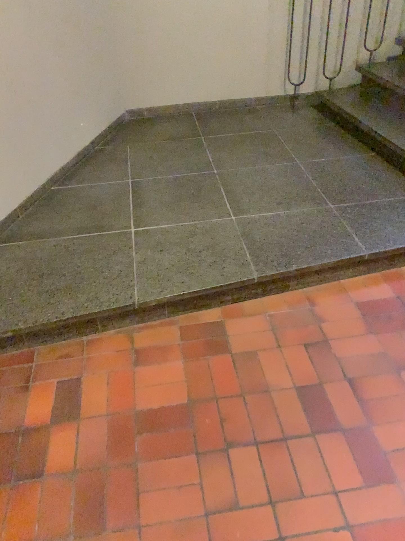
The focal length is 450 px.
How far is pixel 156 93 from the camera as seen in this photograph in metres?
3.65

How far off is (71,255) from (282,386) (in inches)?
46.8

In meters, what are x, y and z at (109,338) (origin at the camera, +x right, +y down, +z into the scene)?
(-0.40, 0.32, 1.97)

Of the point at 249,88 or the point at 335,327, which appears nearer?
the point at 335,327

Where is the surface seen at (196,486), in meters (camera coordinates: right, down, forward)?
(-0.02, 0.71, 1.43)

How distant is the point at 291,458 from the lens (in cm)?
149

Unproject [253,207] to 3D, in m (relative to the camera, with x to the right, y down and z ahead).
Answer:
(0.29, -0.32, 2.51)

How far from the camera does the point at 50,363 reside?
1868 millimetres

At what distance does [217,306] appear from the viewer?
2.08 meters

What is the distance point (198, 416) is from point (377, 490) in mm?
629

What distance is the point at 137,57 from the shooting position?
11.3ft

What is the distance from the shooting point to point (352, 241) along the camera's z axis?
221 centimetres

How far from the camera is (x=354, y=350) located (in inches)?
72.5

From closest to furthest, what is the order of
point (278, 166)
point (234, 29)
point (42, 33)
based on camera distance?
point (42, 33)
point (278, 166)
point (234, 29)

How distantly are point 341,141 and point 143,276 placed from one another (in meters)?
1.95

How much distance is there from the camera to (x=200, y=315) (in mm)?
2051

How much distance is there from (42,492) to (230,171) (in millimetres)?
2087

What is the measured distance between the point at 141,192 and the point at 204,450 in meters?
1.63

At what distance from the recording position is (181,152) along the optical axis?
315 centimetres

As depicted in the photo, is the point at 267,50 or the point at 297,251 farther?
the point at 267,50

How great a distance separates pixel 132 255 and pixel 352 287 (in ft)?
3.51

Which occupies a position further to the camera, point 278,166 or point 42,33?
point 278,166

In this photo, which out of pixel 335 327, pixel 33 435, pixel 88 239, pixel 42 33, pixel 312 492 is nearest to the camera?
pixel 312 492
